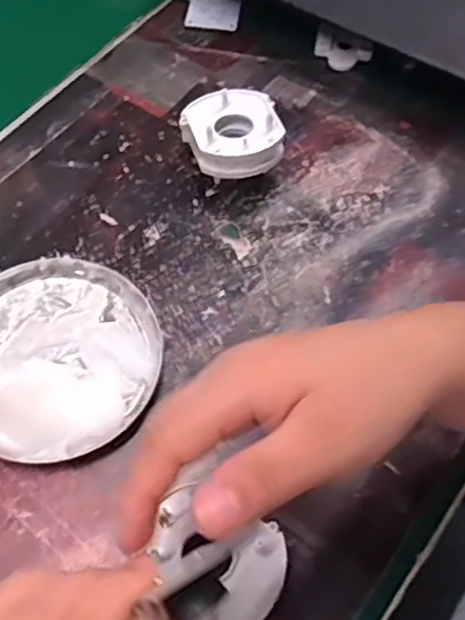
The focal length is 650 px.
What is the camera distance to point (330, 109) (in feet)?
1.623

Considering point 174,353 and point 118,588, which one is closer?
point 118,588

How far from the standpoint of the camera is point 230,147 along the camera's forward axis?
1.375ft

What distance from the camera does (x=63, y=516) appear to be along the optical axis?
331 mm

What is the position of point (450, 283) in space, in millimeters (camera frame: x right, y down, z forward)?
(132, -15, 415)

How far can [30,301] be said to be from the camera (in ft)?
1.301

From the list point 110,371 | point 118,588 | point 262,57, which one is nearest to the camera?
point 118,588

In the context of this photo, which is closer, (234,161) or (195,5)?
(234,161)

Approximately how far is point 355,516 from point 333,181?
0.745 ft

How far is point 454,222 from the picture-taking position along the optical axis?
441 millimetres

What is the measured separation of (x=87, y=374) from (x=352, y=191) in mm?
220

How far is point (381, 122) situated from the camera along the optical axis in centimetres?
48.6

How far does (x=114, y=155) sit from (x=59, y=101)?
7.8cm

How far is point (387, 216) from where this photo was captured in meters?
0.441

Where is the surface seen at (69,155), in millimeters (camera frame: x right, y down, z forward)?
(-119, -110, 460)

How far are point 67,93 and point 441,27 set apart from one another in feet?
0.913

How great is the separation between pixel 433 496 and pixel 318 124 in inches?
10.87

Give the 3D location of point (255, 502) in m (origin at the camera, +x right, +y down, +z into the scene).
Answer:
(0.006, 0.060, 0.199)

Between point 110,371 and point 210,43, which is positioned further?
point 210,43

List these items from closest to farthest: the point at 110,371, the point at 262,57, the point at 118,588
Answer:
the point at 118,588, the point at 110,371, the point at 262,57

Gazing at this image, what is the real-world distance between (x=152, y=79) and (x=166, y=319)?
216mm

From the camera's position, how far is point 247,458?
203 millimetres

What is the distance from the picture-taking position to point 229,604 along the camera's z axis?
29.1 centimetres
